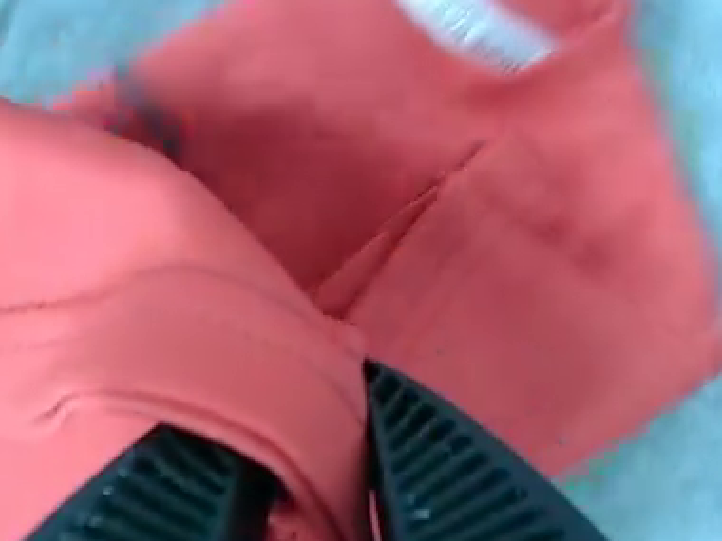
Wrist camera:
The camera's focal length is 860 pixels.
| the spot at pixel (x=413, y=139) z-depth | 7.7 inches |
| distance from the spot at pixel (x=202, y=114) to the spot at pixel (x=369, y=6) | 1.9 inches |
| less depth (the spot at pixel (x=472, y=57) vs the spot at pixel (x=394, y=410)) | The spot at pixel (x=394, y=410) |
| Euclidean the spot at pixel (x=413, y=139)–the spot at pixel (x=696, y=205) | 3.0 inches |
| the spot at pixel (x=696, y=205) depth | 8.5 inches |
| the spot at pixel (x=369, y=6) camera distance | 7.9 inches |
